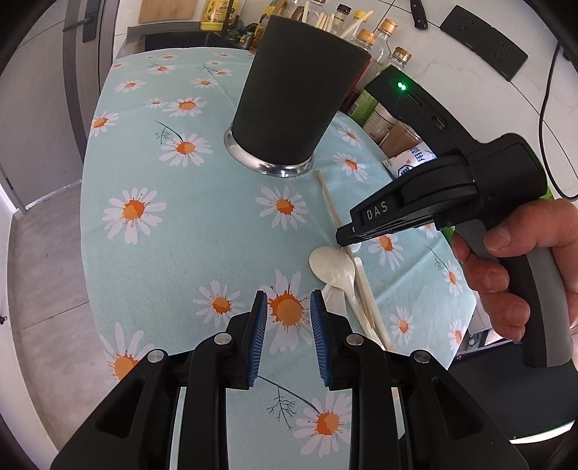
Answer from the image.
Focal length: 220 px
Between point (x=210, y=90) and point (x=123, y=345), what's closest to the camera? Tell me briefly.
Point (x=123, y=345) is closer.
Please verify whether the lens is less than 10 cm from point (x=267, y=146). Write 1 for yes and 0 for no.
0
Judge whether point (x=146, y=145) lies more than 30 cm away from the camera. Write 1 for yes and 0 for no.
0
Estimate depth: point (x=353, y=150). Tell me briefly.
It's 35 cm away.
